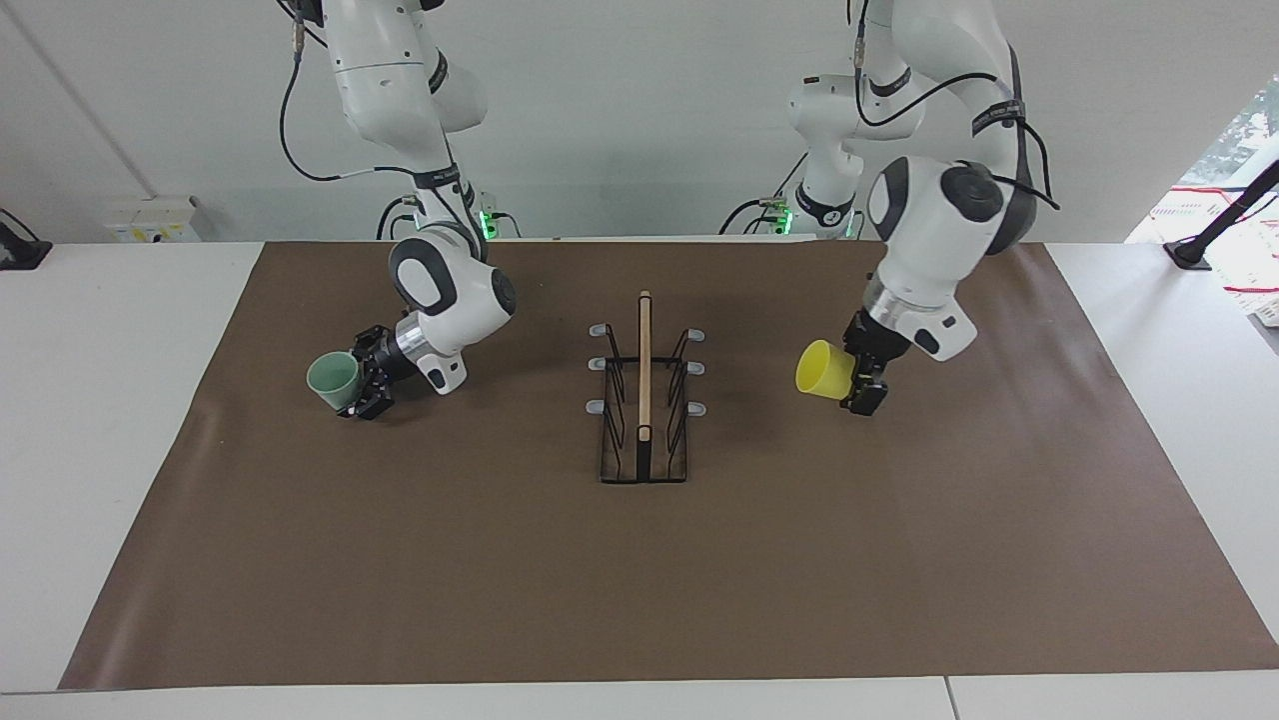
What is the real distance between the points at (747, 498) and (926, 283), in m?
0.421
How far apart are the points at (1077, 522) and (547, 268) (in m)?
0.982
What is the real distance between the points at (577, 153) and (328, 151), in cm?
71.0
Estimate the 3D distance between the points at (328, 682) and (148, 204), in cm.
175.6
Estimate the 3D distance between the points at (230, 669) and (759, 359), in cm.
88.7
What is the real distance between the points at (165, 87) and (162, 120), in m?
0.126
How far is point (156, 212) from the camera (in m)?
1.846
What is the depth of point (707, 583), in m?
0.858
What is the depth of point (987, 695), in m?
0.780
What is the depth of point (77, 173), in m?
1.747
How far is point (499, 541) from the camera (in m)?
0.886
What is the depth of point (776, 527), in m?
0.906
